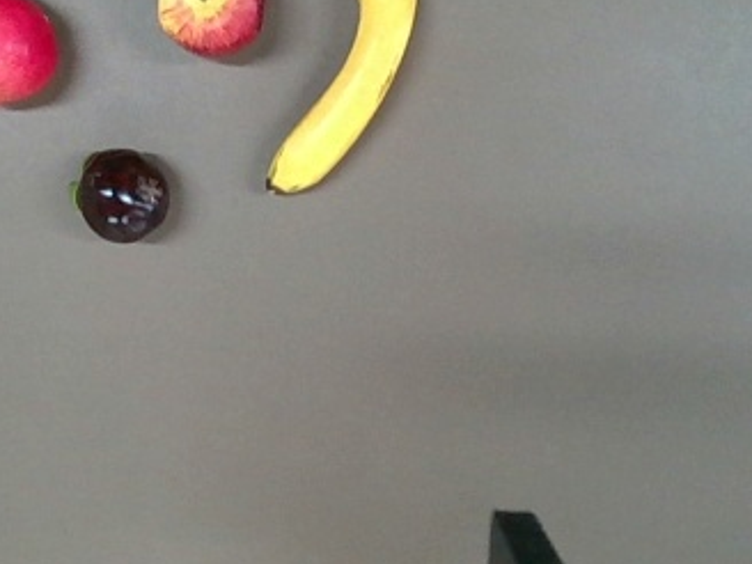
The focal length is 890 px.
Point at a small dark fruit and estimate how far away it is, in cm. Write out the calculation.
Position in the image: (120, 193)
Endpoints: (74, 196), (168, 196)
Span in the image = 168 − 74 = 94 px
Physical span ≈ 6.0 cm
Depth = focal length × physical span / span in the image = 890 × 6.0 / 94 = 56.8 cm
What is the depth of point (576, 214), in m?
0.600
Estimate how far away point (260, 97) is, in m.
0.604
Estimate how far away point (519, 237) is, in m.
0.604
